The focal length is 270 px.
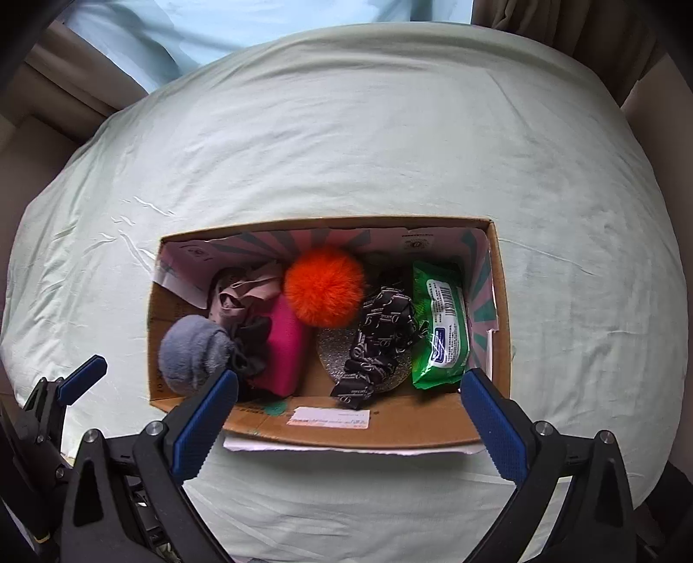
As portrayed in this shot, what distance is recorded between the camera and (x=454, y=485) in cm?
20.8

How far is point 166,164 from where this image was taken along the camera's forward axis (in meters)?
0.362

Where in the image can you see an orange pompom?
(325, 287)

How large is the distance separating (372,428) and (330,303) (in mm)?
99

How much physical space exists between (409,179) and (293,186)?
13.9 cm

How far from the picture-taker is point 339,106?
315 millimetres

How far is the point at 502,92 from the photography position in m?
0.273

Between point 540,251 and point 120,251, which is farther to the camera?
point 120,251

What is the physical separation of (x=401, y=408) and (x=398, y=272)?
0.120 meters

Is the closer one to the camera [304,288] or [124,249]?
[304,288]

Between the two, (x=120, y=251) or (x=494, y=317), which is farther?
(x=120, y=251)

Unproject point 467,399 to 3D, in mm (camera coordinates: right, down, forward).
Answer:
(54, 46, 103)

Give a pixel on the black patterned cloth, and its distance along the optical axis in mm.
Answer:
(377, 341), 209 mm

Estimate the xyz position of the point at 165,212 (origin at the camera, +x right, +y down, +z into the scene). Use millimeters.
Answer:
(-286, -133, 337)

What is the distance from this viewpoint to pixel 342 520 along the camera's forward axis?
0.220 metres

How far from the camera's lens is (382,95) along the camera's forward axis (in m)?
0.307

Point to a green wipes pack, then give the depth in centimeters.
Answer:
(440,333), 20.1 centimeters

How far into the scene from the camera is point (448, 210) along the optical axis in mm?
264

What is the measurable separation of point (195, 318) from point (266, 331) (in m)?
0.074

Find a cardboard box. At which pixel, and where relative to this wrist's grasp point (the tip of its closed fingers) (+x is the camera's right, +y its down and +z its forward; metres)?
[390,433], offset (0.030, 0.060, 0.038)

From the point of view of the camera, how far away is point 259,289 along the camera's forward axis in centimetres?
22.9
